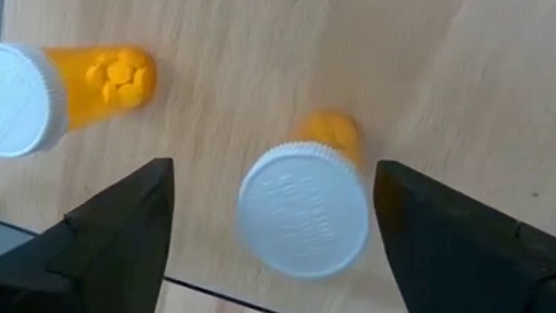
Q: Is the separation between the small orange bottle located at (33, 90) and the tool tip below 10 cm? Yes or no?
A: Yes
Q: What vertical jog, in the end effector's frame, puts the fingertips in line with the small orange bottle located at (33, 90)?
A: Up: 2.1 cm
